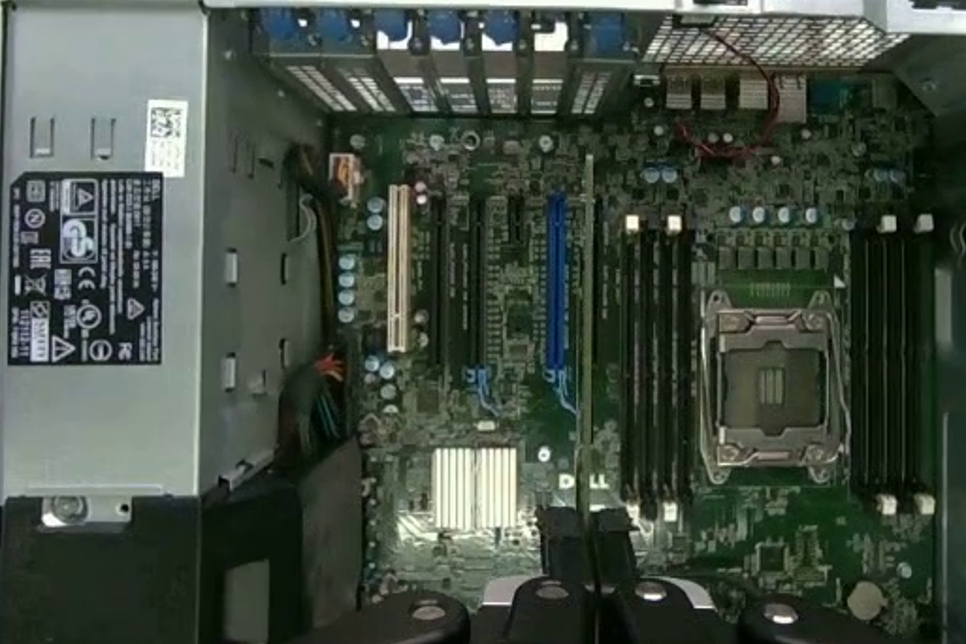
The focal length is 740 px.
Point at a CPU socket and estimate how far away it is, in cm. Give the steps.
Location: (772, 411)
Opposite edges: (772, 309), (772, 466)
Size in the image = 466 - 309 = 157 px
Actual size ≈ 8.3 cm
Distance from the camera = focal length × actual size / size in the image = 740 × 8.3 / 157 = 39.1 cm
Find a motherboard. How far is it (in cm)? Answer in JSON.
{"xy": [652, 311], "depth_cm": 39.4}
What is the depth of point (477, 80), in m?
0.32
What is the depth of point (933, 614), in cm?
39.6
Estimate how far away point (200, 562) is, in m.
0.24
